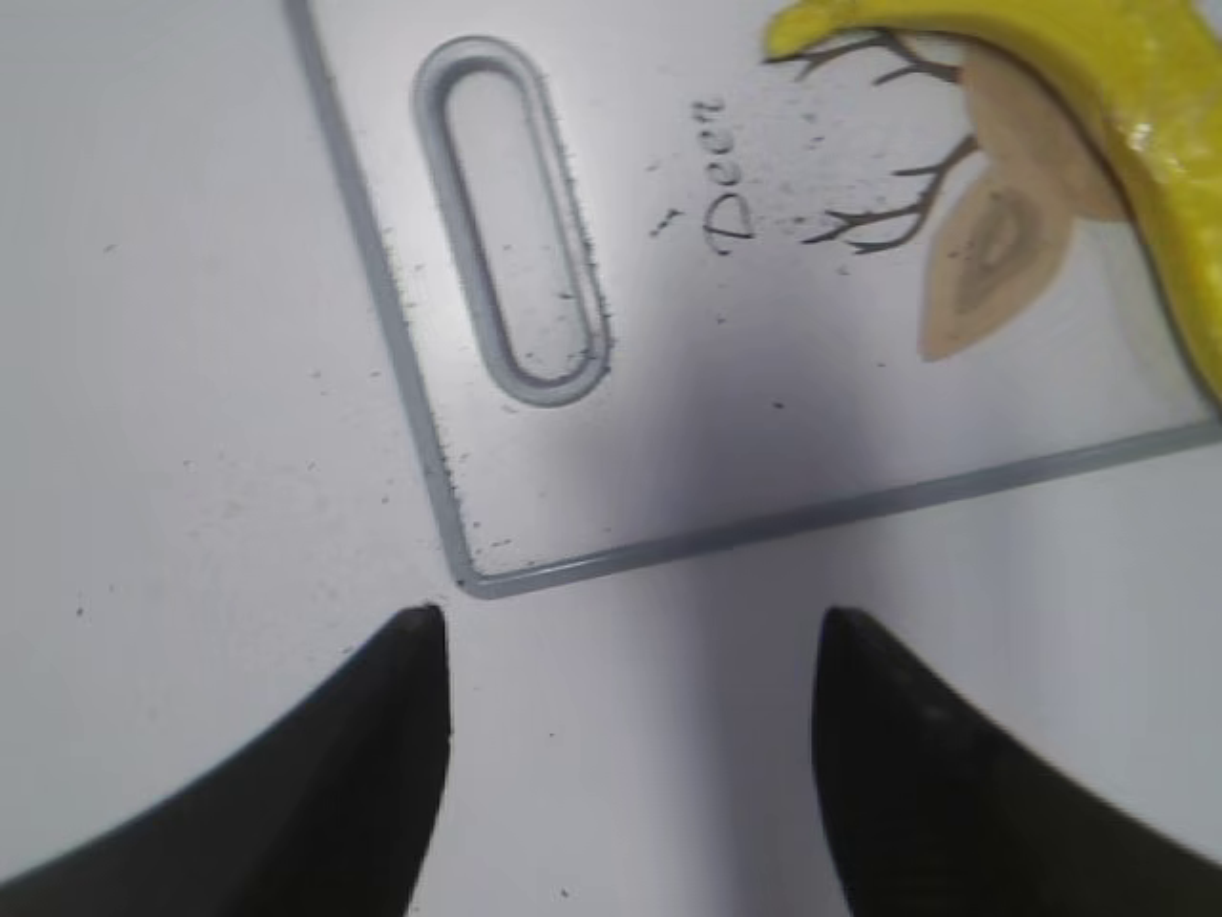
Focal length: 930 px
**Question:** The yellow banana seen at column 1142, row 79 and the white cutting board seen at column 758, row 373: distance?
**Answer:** 12.7 cm

